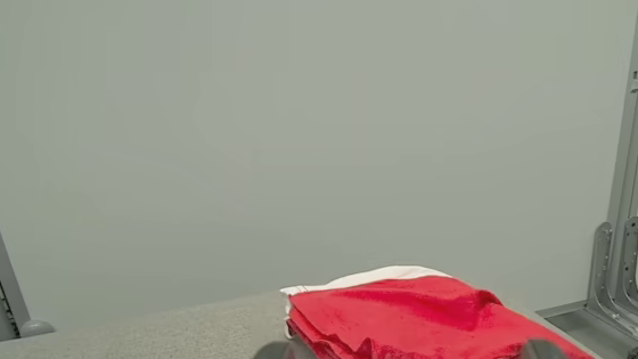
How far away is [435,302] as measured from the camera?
0.389 m

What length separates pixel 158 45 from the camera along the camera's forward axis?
772 millimetres

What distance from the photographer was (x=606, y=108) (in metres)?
0.959

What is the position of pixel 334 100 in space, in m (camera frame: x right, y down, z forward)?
(0.023, -0.106, 0.838)

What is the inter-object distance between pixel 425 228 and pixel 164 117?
414mm

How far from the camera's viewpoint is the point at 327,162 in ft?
2.795

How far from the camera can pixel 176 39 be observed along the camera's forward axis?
0.776 metres

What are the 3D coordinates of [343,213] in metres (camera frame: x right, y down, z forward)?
(0.036, 0.052, 0.873)

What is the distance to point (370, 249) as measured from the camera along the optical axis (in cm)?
89.5

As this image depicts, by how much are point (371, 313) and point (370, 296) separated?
33 millimetres

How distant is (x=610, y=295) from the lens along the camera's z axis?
1.028 metres

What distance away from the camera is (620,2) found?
3.038 ft

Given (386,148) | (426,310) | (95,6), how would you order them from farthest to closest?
(386,148) → (95,6) → (426,310)

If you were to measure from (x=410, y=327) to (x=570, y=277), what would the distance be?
79.0 cm

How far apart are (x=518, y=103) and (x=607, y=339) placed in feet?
1.532

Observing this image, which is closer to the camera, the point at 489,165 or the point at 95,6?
the point at 95,6

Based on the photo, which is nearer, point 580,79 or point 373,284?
point 373,284

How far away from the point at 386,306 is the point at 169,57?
51.1 cm

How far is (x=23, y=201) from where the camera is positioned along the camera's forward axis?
768 mm

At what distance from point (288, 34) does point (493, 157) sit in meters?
0.368

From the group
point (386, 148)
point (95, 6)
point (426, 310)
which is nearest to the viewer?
point (426, 310)

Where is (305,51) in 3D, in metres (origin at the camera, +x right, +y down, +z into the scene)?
(-0.015, -0.165, 0.817)

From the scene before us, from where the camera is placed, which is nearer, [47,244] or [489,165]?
[47,244]
